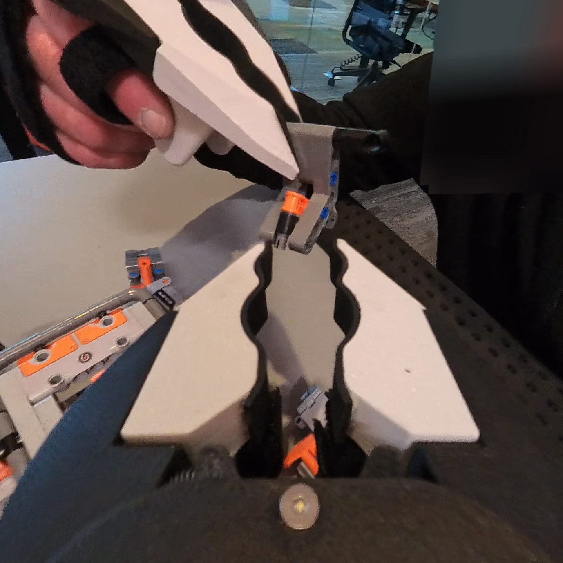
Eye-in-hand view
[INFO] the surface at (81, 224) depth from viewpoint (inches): 15.6
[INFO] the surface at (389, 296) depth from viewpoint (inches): 3.8
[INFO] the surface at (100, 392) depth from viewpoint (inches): 2.9
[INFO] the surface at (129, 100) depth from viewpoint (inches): 5.5
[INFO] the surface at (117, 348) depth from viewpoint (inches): 7.1
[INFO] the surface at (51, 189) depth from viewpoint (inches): 16.8
